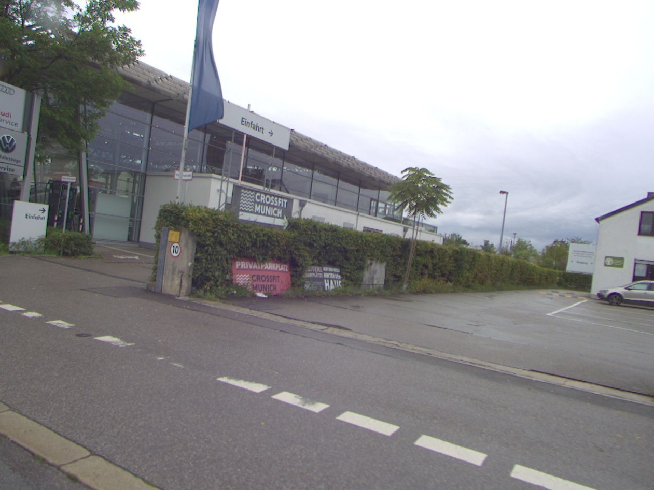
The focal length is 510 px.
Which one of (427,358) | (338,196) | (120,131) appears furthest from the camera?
(338,196)

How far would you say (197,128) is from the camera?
1021 centimetres

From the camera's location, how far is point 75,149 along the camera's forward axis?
17350 mm

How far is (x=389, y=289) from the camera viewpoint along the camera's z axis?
1781cm

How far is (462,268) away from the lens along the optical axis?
24791 mm

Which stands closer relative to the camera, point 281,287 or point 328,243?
point 281,287

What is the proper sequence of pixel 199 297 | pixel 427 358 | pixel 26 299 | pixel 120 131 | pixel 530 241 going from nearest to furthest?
pixel 427 358 → pixel 26 299 → pixel 199 297 → pixel 120 131 → pixel 530 241

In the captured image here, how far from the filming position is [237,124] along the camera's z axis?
11.6 metres

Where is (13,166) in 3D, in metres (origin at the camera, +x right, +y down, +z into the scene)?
(-9.12, -2.20, 14.40)

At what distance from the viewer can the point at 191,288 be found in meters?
9.85

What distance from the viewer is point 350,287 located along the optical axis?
14963 millimetres

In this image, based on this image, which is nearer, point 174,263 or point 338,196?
point 174,263

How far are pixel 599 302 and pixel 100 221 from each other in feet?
85.0

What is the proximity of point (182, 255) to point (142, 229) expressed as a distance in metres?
15.1

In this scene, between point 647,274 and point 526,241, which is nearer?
point 647,274

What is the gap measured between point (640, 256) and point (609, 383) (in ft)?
94.3

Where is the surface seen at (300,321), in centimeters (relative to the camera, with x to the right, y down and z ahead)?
(-45, 122, 844)

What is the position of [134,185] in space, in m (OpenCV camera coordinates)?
(-9.28, -2.78, 24.16)

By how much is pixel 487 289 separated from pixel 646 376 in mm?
21113

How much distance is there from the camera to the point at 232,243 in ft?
34.8

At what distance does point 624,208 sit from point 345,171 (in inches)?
703

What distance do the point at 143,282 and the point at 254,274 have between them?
2615mm

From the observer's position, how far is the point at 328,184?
37.2 meters
